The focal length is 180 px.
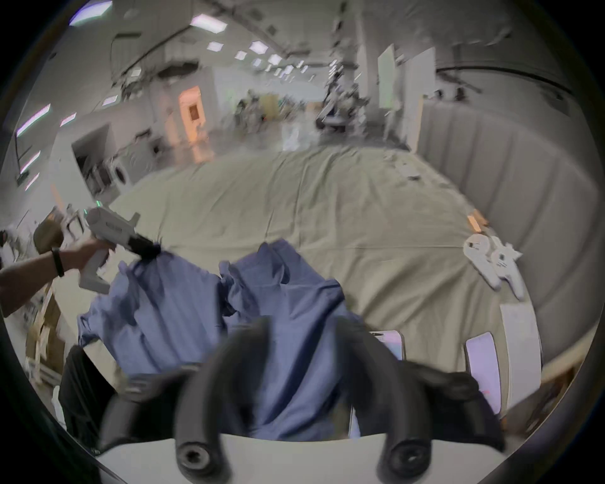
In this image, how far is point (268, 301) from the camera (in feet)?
0.774

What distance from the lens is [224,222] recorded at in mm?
432

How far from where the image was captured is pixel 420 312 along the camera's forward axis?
9.14 inches

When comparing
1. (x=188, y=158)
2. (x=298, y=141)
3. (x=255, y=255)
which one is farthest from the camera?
(x=188, y=158)

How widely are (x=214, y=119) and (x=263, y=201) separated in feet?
23.912

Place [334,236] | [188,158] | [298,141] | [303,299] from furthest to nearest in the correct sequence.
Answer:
[188,158] > [298,141] > [334,236] > [303,299]

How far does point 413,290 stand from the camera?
261mm

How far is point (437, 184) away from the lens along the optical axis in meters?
0.525

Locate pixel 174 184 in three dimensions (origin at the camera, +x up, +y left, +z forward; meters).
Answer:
(0.288, 0.646, 0.719)

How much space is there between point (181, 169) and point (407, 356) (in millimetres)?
1324

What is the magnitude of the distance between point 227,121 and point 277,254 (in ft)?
23.795

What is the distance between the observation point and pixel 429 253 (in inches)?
12.32

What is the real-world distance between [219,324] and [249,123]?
6408 millimetres

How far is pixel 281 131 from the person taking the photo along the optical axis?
13.752ft

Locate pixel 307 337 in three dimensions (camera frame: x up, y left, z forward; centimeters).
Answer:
(-10.6, -0.5, 18.0)

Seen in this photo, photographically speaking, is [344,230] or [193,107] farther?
[193,107]

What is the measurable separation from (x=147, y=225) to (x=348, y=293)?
0.659m

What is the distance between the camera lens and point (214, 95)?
4.582 m

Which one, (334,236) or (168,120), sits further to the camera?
(168,120)

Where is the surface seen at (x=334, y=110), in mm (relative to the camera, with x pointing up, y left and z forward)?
(2928, -716, 3250)

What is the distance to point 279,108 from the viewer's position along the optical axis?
17.735 ft

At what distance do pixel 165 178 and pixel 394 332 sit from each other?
126.8 cm

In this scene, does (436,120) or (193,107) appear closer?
(436,120)
